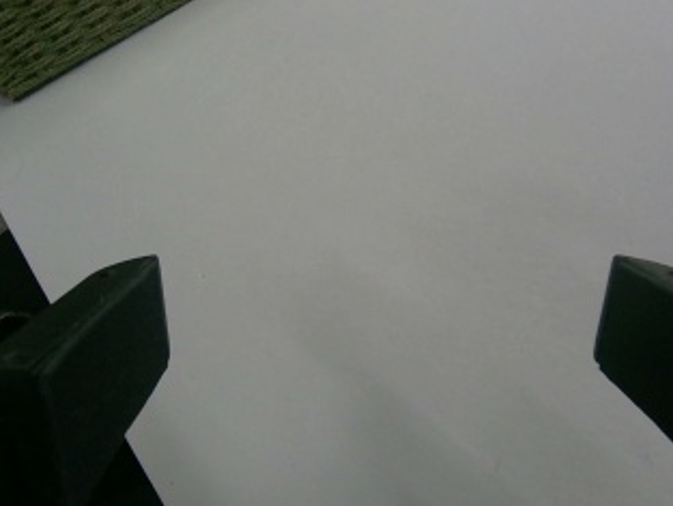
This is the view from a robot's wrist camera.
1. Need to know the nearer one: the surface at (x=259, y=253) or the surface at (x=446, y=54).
the surface at (x=259, y=253)
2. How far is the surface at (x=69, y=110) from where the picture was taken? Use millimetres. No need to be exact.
Maybe 335 millimeters.
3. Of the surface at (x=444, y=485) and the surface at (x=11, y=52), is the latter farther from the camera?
yes
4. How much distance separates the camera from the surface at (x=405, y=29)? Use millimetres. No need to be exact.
I'd say 314 millimeters.
